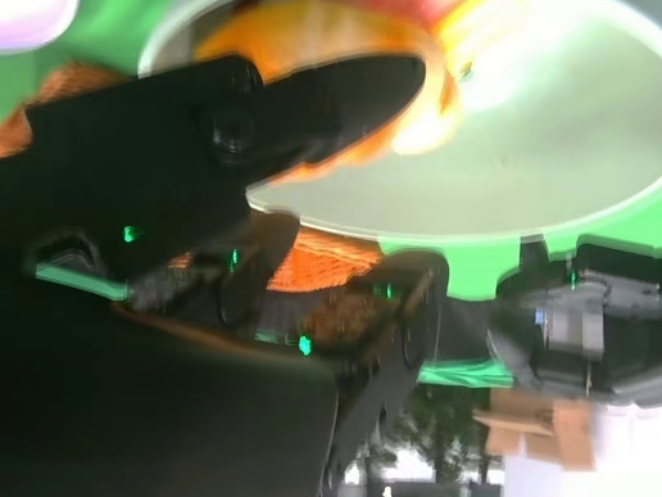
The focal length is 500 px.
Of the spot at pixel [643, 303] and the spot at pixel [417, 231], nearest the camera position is the spot at pixel [643, 303].
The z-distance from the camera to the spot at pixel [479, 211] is 27cm.
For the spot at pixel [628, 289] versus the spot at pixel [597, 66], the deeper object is the spot at pixel [628, 289].
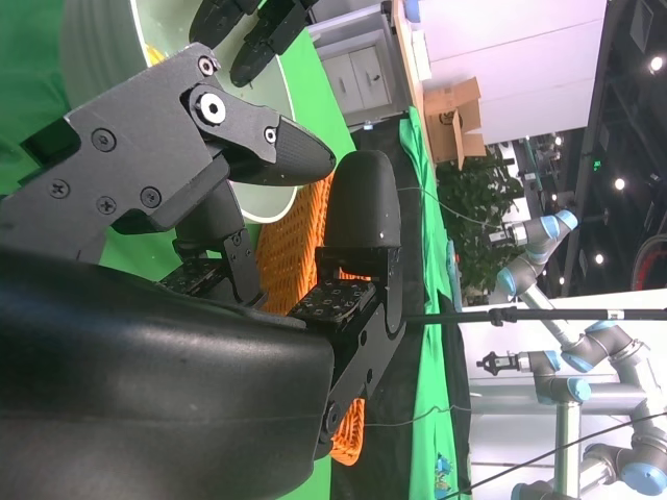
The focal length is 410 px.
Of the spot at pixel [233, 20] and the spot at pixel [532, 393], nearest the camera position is the spot at pixel [233, 20].
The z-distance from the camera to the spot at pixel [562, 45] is 208cm.
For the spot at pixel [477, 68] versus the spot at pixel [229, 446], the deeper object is the spot at pixel [477, 68].
